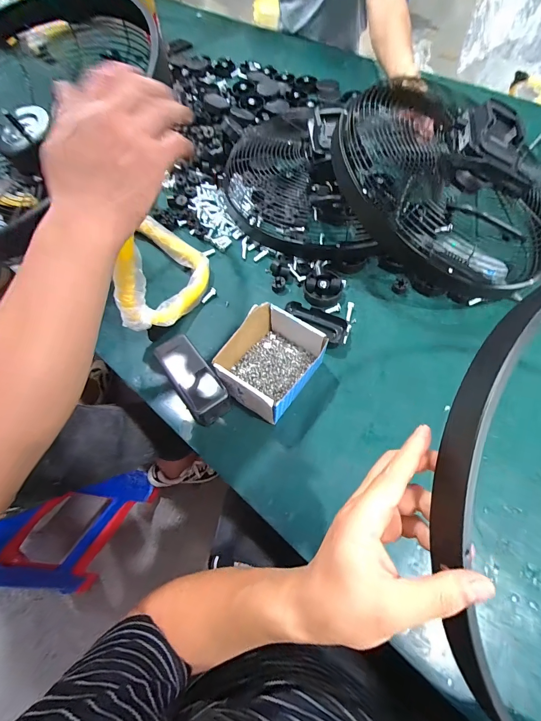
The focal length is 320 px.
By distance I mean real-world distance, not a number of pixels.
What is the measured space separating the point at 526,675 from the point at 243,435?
385mm

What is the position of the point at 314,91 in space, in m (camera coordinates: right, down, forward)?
(0.120, -0.735, 0.871)

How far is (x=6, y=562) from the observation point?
0.659 metres

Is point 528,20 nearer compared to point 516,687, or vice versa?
point 516,687

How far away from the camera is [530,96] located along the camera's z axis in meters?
1.157

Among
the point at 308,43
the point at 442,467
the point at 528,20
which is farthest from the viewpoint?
the point at 528,20

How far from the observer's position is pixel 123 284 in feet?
1.330

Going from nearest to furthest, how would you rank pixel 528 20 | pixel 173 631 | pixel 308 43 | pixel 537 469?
1. pixel 173 631
2. pixel 537 469
3. pixel 308 43
4. pixel 528 20

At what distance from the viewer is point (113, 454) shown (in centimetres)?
58.6

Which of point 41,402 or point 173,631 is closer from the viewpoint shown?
point 41,402

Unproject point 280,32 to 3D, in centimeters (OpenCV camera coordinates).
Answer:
(3.3, -107.0, 104.0)

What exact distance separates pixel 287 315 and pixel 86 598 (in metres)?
1.073

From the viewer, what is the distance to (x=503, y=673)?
12.65 inches

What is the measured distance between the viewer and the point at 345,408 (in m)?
0.468

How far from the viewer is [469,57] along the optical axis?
1577 mm

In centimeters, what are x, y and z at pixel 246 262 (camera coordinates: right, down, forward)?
(-4.6, -18.9, 61.2)

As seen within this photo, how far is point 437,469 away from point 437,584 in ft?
0.246

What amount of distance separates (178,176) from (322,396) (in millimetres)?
574

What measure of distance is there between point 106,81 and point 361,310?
0.436m

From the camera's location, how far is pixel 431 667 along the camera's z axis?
33.0cm

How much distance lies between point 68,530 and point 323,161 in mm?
1199

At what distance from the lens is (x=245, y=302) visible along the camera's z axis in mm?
562
